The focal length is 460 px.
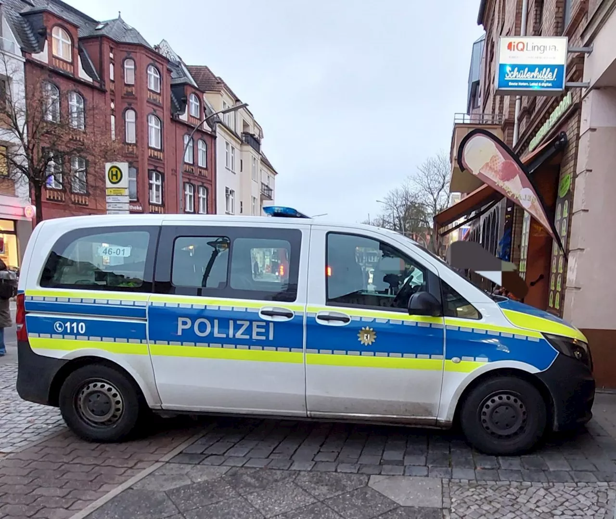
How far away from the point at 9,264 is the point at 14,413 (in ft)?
64.5

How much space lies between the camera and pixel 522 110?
994 centimetres

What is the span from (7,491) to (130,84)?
29.9m

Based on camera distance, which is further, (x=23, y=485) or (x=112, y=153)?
(x=112, y=153)

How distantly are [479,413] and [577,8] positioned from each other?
578 centimetres

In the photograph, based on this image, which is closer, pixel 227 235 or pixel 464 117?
pixel 227 235

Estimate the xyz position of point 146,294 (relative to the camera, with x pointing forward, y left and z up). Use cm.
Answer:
(401, 141, -30)

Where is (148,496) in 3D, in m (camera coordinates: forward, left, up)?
(3.24, 1.12, -1.67)

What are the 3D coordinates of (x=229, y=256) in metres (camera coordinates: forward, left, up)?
(4.00, 0.68, 0.02)

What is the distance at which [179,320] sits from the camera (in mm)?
3916

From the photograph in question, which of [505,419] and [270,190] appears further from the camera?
[270,190]

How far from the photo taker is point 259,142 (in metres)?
51.5

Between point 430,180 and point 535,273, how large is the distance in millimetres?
27116

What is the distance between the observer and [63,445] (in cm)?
412

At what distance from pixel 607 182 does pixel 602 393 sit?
261 centimetres

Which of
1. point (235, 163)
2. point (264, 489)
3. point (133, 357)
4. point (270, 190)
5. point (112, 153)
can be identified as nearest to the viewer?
point (264, 489)

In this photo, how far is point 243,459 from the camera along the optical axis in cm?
383

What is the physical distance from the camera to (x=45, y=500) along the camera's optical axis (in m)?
3.21

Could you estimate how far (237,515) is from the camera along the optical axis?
3025 mm

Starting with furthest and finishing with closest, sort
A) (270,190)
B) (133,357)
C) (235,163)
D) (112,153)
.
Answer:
(270,190) > (235,163) > (112,153) > (133,357)

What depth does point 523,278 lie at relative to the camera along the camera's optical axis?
901cm

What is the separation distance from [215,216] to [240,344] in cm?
117

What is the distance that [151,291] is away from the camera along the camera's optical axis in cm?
402
